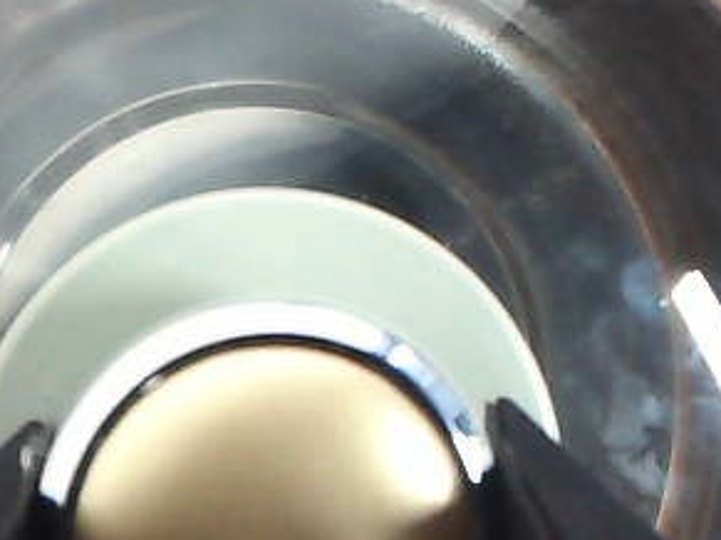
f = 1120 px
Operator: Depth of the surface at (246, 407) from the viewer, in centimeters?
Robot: I'd say 9.7 centimeters.
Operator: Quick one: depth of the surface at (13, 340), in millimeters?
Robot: 129 millimeters, roughly.
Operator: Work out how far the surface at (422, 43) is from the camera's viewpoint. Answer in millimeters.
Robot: 243 millimeters or so.
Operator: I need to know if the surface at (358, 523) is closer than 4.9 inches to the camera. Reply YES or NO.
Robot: YES
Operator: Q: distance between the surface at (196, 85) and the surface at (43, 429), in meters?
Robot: Estimated: 0.144 meters.
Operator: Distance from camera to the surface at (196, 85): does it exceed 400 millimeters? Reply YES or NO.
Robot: NO
